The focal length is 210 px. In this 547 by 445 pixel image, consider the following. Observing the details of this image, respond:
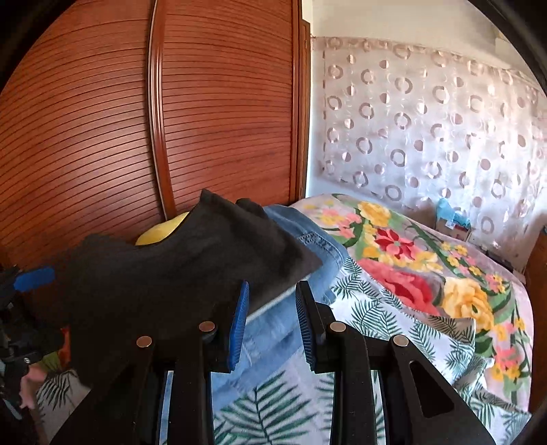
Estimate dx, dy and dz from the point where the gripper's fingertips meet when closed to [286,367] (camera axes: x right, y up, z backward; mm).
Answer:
(17, -112, -78)

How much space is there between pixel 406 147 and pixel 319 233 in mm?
1734

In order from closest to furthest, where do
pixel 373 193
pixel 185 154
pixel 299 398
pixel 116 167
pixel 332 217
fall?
pixel 299 398 → pixel 116 167 → pixel 185 154 → pixel 332 217 → pixel 373 193

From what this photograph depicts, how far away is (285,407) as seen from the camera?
16.6 centimetres

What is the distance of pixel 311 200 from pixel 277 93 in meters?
0.594

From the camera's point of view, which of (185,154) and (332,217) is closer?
(185,154)

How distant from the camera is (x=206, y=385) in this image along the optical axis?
0.163ft

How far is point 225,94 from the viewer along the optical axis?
0.719 metres

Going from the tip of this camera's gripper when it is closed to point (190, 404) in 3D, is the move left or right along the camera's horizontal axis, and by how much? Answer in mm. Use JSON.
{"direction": "left", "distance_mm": 23}

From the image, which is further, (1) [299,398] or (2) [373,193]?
(2) [373,193]

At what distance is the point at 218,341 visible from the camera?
0.070 meters

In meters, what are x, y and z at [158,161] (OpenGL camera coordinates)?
(-0.396, 0.258, -0.645)

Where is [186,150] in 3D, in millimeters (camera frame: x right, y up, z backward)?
(-317, 317, -717)

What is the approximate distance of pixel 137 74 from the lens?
1.488 feet

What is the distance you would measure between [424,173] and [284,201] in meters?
1.230

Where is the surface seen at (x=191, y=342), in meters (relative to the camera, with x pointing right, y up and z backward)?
(-0.028, -0.038, -0.066)

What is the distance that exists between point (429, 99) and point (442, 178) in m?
0.664

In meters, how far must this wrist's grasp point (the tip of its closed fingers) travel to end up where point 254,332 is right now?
0.074

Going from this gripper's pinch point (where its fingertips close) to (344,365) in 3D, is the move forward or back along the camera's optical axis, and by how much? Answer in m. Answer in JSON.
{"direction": "back", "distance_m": 0.074}

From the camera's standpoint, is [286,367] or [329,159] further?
[329,159]

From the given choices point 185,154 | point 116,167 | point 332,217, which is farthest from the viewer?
point 332,217

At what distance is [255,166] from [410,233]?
2.779ft

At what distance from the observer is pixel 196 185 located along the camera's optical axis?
809mm

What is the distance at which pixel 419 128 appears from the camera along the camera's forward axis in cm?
125.6

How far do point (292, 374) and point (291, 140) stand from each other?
1.144m

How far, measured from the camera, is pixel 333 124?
70.70 inches

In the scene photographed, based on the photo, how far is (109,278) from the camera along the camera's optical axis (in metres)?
0.153
